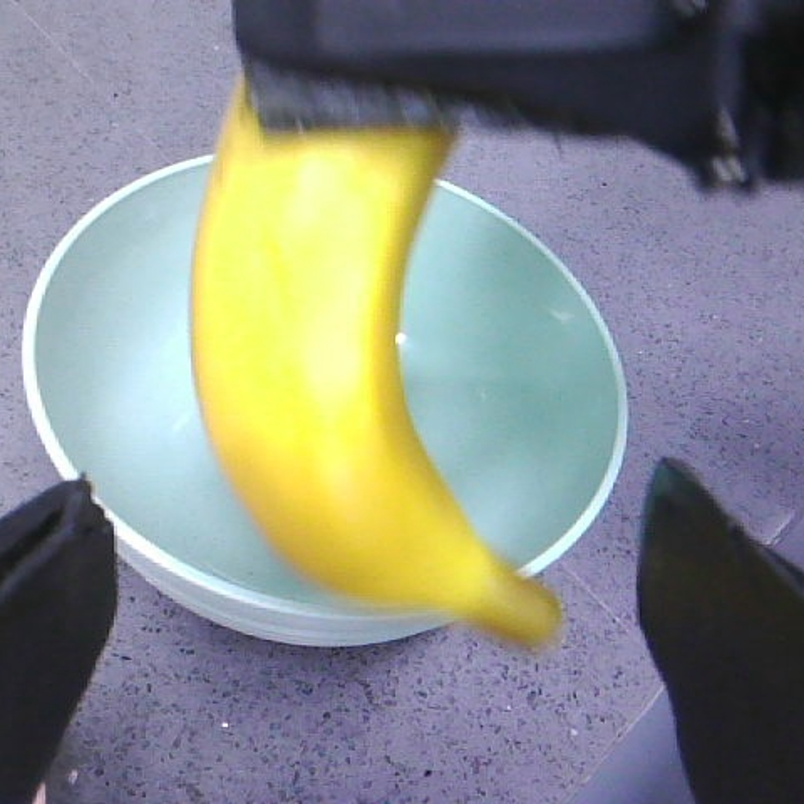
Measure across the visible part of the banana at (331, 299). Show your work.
Real size ≈ 9.3 cm
Edges: (293, 132), (402, 607)
Size in the image = sqrt((402 - 293)^2 + (607 - 132)^2) = 487 px
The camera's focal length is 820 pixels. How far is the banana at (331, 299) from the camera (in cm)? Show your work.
Distance = focal length * real size / size in the image = 820 * 9.3 / 487 = 15.7 cm
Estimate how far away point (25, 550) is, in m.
0.085
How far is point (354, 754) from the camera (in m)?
0.282
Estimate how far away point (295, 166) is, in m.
0.145
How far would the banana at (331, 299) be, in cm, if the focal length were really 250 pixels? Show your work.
Distance = focal length * real size / size in the image = 250 * 9.3 / 487 = 4.8 cm
